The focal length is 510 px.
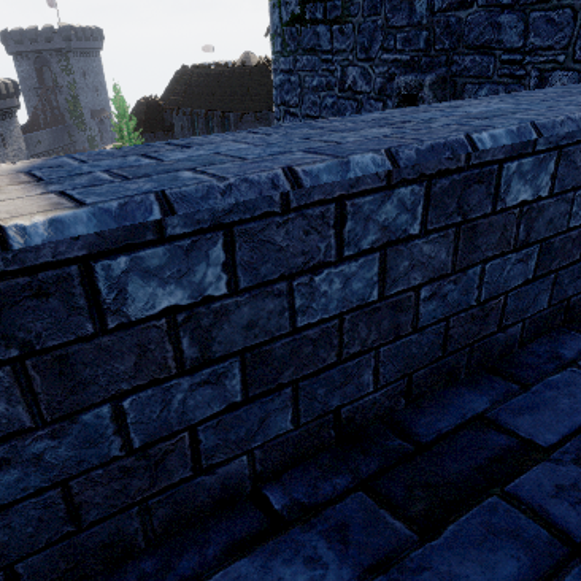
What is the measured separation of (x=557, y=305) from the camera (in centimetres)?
256

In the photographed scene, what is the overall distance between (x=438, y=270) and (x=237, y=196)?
2.97 feet

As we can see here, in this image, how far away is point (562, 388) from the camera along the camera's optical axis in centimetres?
218

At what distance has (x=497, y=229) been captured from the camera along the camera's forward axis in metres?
2.05

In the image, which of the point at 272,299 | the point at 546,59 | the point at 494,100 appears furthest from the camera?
the point at 546,59

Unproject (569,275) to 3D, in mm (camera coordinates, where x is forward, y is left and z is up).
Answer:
(2522, -1328, 56)

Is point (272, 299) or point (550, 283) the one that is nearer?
point (272, 299)

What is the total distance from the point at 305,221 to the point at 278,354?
41 centimetres

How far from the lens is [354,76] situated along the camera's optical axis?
8.81m

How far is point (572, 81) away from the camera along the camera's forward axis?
20.1 ft

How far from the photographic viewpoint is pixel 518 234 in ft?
7.04

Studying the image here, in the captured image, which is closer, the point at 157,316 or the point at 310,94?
the point at 157,316

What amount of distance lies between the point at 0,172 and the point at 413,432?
170 cm

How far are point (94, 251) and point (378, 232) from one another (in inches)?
35.2

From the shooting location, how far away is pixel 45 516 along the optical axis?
125cm

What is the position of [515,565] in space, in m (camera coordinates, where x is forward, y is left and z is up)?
(1.37, -0.63, -0.78)

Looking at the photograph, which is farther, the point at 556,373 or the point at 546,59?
the point at 546,59

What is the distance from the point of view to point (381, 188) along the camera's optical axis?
5.30 ft

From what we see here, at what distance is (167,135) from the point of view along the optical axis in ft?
205

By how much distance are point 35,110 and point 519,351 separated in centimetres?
8962

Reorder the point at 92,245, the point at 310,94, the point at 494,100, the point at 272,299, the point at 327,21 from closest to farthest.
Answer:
the point at 92,245, the point at 272,299, the point at 494,100, the point at 327,21, the point at 310,94

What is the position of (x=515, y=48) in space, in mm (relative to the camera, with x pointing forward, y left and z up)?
(6583, -2656, 2827)

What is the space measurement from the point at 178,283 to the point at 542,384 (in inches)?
66.6
